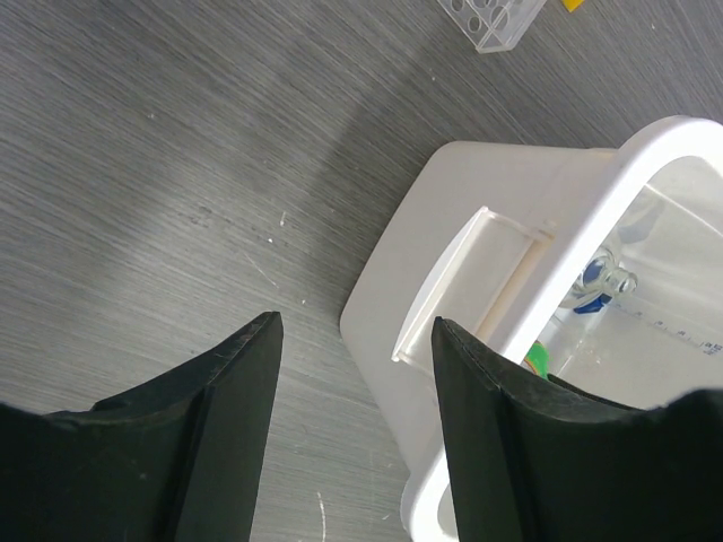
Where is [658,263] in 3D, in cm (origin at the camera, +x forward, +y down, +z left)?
(39.9, -0.9, -27.0)

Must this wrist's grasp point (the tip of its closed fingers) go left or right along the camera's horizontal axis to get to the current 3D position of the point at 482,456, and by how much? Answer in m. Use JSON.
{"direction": "right", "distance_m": 0.027}

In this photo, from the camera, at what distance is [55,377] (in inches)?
11.40

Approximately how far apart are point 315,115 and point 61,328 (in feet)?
0.699

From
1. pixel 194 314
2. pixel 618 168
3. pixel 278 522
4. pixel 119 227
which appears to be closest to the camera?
pixel 618 168

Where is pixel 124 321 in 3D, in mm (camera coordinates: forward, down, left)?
(293, 32, 158)

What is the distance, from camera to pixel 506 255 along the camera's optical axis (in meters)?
0.205

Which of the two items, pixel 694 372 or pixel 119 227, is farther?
pixel 694 372

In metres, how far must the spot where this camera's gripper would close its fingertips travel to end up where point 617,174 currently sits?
0.117

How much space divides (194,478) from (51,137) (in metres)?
0.247

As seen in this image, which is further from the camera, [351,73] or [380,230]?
[380,230]

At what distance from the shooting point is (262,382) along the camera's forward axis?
124 millimetres

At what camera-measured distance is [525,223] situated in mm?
212

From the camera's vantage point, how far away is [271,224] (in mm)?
306

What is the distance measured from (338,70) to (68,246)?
20.0 centimetres

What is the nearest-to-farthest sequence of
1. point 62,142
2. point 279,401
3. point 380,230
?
1. point 62,142
2. point 380,230
3. point 279,401

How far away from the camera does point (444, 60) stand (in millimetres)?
309

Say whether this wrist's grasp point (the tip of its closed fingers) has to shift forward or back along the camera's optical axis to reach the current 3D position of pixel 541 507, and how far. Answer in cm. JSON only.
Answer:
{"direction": "back", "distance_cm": 8.3}

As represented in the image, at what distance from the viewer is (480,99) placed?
0.331 metres

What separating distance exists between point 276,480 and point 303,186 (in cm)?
26.1

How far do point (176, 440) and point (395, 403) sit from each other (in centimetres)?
19.4

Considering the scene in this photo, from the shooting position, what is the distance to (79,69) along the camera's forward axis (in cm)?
23.6

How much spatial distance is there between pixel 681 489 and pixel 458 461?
0.254 ft

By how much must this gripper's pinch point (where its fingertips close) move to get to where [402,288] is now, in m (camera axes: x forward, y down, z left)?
(0.129, -0.007, -0.028)

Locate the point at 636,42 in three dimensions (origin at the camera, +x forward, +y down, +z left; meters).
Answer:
(0.365, -0.192, -0.229)

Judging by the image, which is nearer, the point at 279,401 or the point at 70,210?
the point at 70,210

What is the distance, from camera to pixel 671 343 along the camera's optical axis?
0.404 metres
